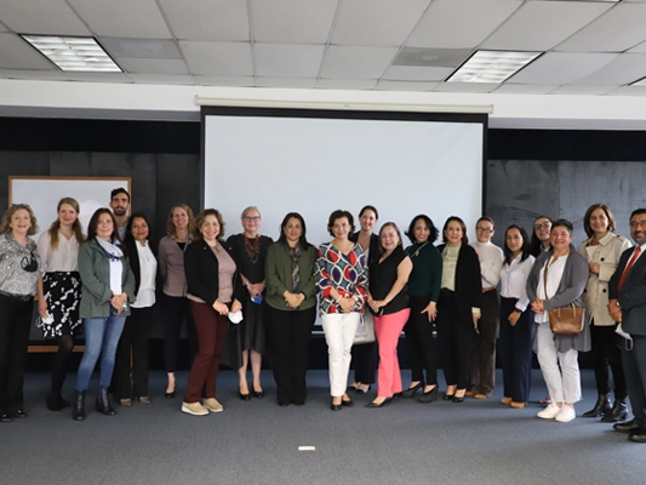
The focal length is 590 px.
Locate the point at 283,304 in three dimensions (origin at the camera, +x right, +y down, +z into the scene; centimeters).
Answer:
(-32, 50, 477)

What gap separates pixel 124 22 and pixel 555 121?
4536mm

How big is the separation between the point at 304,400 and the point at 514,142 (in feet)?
12.8

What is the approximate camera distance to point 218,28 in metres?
4.48

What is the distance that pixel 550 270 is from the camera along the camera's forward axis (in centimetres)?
446

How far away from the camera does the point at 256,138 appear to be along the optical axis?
6.01 meters

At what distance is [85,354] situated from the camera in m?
4.42

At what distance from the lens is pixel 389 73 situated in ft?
18.3

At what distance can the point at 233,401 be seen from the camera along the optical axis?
4918 millimetres

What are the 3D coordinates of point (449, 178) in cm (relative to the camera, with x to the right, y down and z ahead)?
(131, -66, 616)

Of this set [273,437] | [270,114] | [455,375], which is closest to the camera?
[273,437]

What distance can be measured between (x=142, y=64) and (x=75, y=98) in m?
1.06

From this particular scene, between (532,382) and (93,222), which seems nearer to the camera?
(93,222)

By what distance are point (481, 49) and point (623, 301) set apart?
7.59ft

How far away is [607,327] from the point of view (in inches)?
173

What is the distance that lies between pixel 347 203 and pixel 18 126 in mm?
3580

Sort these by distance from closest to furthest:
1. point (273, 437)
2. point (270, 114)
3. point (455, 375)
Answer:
1. point (273, 437)
2. point (455, 375)
3. point (270, 114)

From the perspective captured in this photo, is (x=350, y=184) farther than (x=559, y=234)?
Yes

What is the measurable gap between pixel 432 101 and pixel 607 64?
66.3 inches

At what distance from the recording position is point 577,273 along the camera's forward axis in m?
4.32

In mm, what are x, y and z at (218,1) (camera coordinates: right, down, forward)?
(-701, -1620, 3996)

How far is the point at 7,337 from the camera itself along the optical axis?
429 cm
